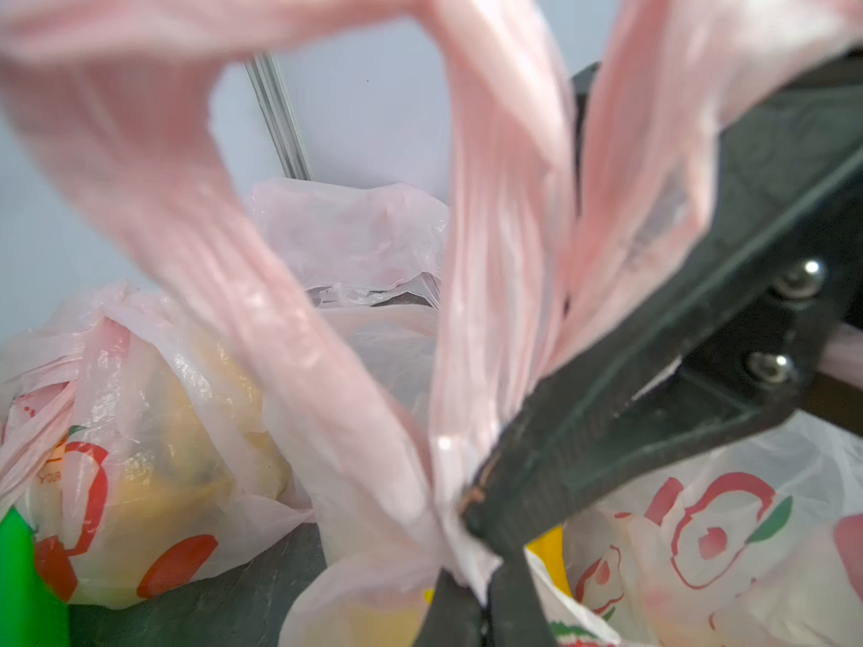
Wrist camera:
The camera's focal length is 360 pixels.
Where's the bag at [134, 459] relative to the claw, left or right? Confirmed: left.
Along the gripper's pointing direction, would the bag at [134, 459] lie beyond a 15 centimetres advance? no
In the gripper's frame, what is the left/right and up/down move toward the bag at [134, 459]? Go 23.5 centimetres to the left and 10.6 centimetres down.
